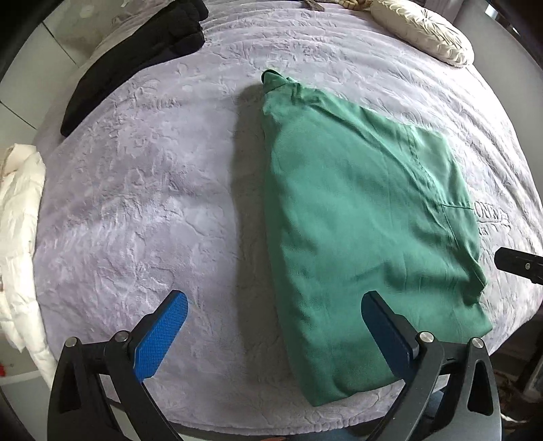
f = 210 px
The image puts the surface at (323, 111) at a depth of 7.6 inches.
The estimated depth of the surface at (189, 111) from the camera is 9.8 inches.
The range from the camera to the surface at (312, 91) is 7.9 inches.
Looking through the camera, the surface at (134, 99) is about 10.2 inches away.
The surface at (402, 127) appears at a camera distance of 7.7 inches.
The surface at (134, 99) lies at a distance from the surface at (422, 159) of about 18.1 inches.
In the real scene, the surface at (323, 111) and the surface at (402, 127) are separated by 4.1 inches, point to point.
